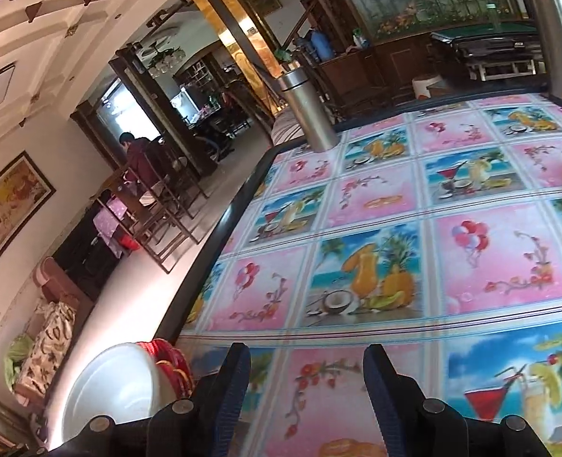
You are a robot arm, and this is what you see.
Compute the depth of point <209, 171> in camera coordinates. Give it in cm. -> I'd say 439.1 centimetres.
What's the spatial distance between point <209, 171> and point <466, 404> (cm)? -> Just about 453.5 centimetres.
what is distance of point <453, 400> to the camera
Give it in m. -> It's 0.154 metres away.
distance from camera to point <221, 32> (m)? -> About 2.813 metres from the camera.
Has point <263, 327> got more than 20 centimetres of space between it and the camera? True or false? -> True.
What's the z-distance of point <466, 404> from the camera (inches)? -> Depth: 5.7 inches.
